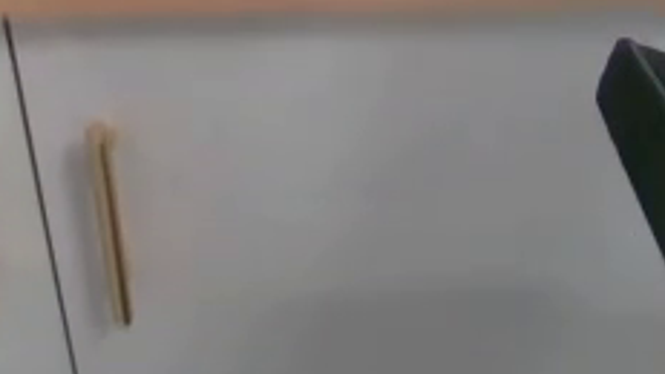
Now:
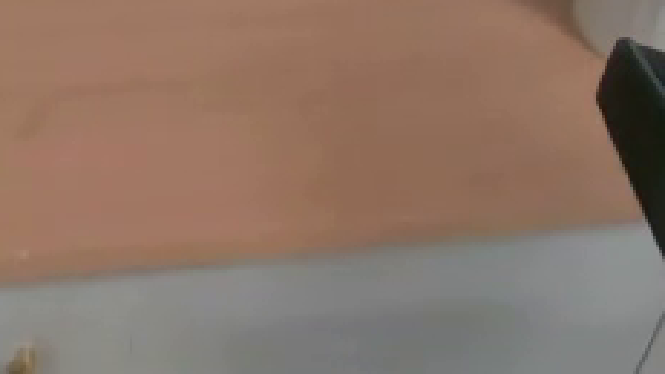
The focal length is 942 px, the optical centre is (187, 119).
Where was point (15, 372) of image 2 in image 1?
[97, 146]
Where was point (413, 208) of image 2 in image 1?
out of view
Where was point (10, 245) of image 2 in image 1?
out of view
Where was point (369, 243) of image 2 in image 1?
out of view
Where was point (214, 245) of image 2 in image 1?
out of view
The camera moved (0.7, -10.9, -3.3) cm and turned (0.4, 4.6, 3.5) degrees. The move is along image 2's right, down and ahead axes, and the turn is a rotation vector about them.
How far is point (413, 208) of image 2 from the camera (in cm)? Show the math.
In image 1: out of view, so can't triangulate
Depth ≈ 42.5 cm
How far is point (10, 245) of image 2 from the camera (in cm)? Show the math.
In image 1: out of view, so can't triangulate
Depth ≈ 41.3 cm
